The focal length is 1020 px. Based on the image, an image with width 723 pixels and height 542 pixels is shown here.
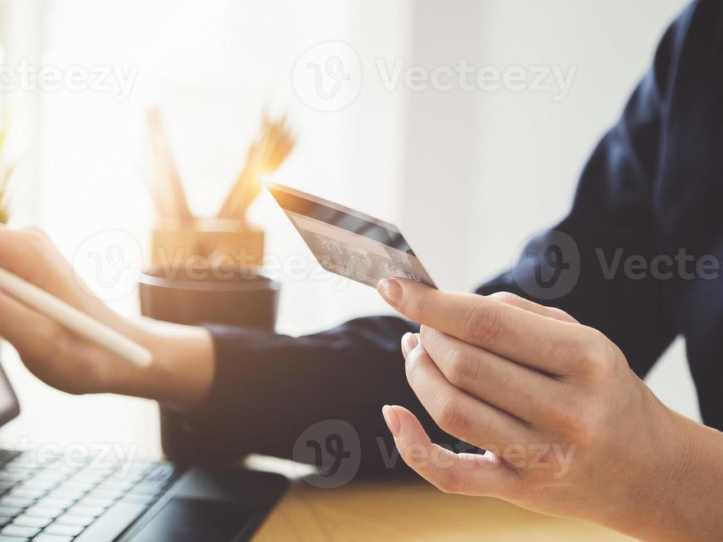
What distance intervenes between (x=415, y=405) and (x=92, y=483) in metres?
0.26

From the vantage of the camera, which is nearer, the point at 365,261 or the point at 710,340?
the point at 365,261

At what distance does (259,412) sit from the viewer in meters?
0.78

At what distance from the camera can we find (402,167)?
80.0 inches

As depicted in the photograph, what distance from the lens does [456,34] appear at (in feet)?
6.65

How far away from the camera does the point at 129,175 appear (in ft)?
5.83

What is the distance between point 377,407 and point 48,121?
1227 millimetres

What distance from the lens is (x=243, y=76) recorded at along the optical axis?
6.23ft

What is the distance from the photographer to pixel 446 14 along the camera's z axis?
6.61 feet

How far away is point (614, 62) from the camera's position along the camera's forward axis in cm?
171

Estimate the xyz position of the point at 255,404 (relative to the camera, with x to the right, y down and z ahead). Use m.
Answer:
(-0.08, 0.10, 0.78)

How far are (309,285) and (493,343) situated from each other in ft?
5.03

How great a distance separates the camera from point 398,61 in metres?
1.99

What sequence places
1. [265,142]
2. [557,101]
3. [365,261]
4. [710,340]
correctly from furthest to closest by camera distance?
[557,101], [265,142], [710,340], [365,261]

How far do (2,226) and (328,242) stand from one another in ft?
1.14

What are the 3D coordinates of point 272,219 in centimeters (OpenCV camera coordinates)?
(-17, -10, 197)

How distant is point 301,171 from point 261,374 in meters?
1.23

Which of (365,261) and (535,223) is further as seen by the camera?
(535,223)

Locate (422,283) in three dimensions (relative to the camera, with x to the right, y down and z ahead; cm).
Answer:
(3, 1, 48)

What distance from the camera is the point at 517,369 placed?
0.48 m

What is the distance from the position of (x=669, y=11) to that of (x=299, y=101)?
2.29ft

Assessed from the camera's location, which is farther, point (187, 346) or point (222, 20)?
point (222, 20)

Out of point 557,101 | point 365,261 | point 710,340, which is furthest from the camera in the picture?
point 557,101
